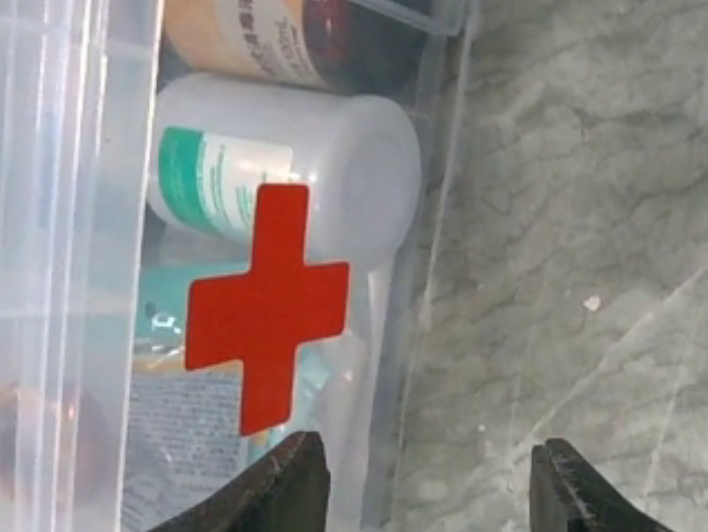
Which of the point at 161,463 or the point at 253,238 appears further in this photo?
the point at 161,463

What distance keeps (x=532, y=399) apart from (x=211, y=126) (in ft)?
0.362

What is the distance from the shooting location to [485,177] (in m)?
0.240

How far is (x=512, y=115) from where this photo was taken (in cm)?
23.6

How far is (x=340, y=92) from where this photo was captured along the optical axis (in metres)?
0.233

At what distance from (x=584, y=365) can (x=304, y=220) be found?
82 millimetres

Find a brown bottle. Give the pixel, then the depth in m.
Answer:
(300, 21), 0.220 m

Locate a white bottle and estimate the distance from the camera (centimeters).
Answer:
(300,177), 21.5 centimeters

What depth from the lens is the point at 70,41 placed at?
14.1cm

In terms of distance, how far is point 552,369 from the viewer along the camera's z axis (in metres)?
0.230

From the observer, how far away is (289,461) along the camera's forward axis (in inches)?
5.04

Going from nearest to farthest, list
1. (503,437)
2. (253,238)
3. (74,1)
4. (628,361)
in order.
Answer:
(74,1) < (253,238) < (628,361) < (503,437)

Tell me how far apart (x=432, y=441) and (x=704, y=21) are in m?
0.133

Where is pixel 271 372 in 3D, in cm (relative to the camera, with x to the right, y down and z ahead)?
(-1.9, 2.5, 20.7)

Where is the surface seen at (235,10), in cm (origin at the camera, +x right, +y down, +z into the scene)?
(-2.9, -6.3, 22.9)

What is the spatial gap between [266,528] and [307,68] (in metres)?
0.149

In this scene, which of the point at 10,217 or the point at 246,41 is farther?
the point at 246,41

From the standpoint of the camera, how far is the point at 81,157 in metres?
0.145

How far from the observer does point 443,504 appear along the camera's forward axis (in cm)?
24.9
